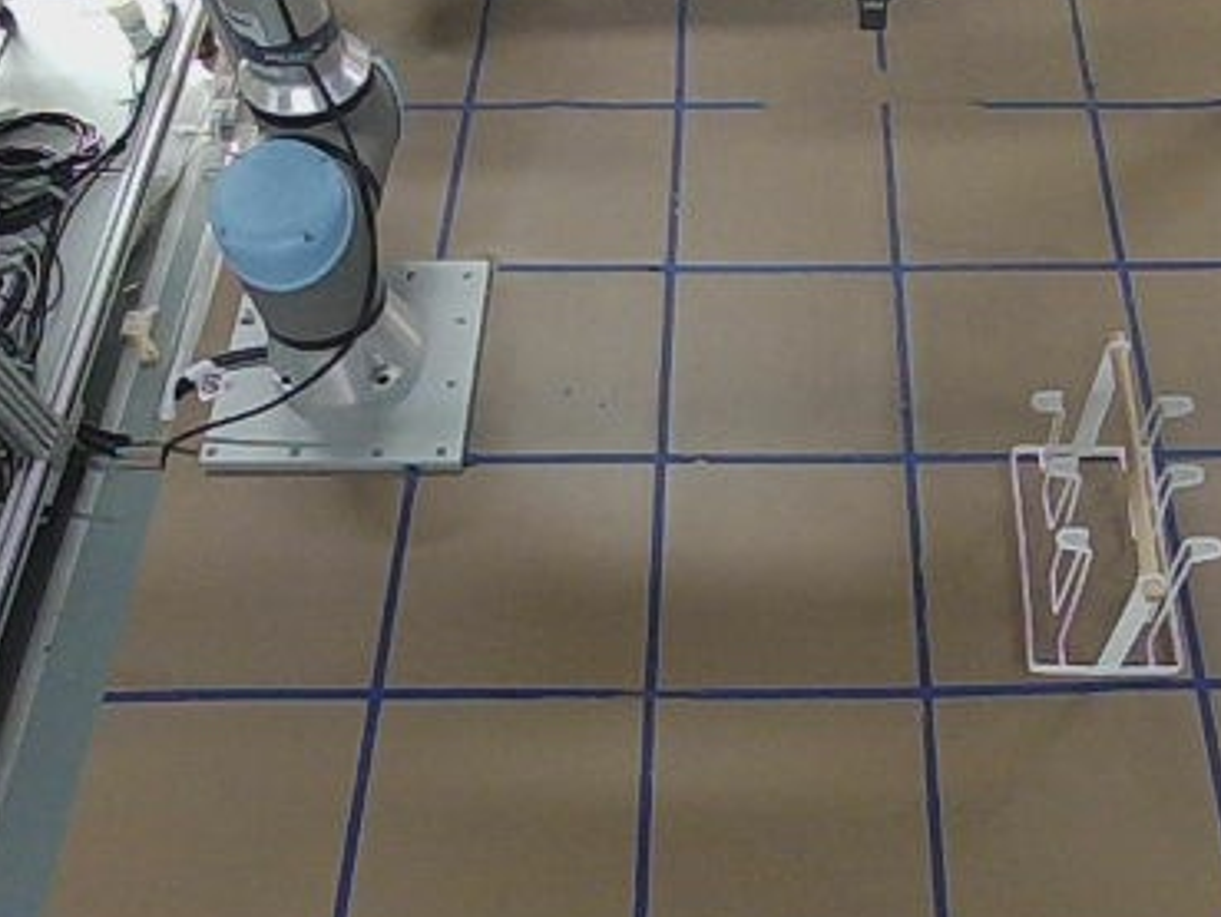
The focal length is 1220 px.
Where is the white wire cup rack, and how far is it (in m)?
(1103, 574), 1.115 m
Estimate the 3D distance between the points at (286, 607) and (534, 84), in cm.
69.8
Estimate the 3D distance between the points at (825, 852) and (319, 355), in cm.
64.8
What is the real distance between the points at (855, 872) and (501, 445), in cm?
52.9
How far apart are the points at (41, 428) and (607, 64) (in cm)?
116.8
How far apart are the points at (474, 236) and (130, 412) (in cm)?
119.6
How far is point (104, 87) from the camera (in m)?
2.400
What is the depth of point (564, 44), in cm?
147.0
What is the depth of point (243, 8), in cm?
98.7
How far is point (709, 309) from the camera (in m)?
1.270
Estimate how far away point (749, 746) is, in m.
1.039
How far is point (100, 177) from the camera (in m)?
2.257
